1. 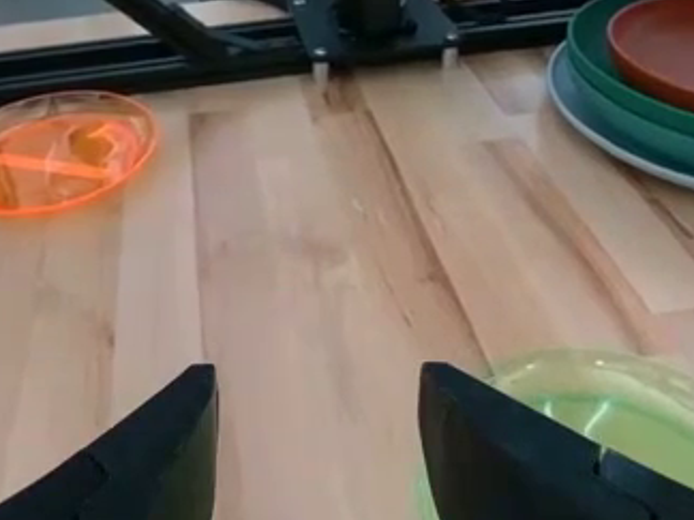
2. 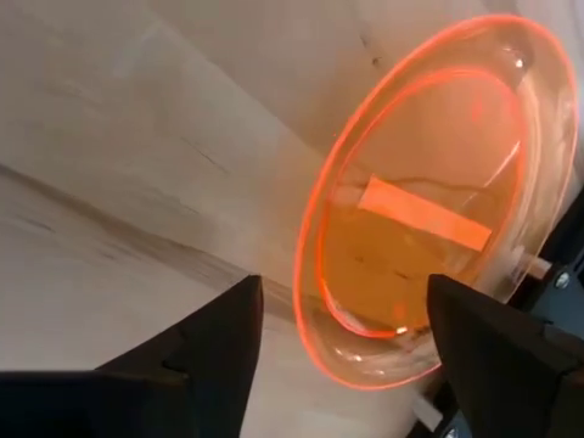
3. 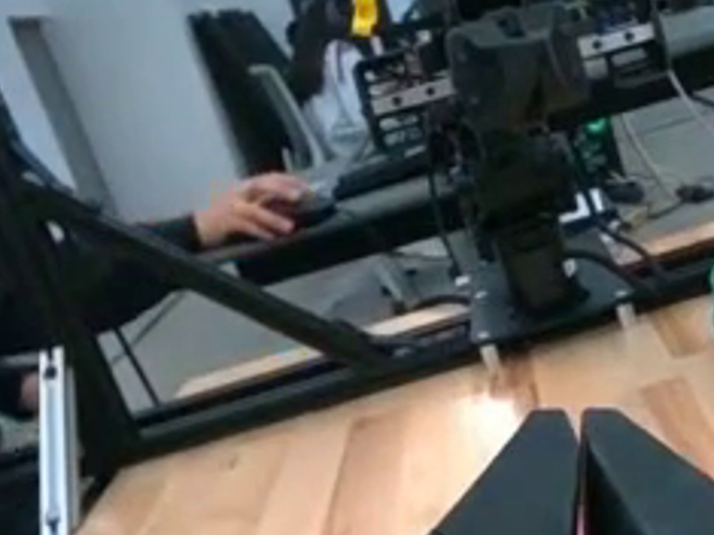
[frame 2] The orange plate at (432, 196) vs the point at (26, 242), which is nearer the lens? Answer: The point at (26, 242) is nearer.
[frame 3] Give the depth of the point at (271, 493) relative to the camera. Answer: Estimated at 63.8 centimetres.
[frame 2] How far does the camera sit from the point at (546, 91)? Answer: It's about 18.7 centimetres away.
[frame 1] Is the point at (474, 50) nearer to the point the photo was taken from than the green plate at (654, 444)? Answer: no
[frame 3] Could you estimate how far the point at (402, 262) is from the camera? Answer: 119.2 centimetres.
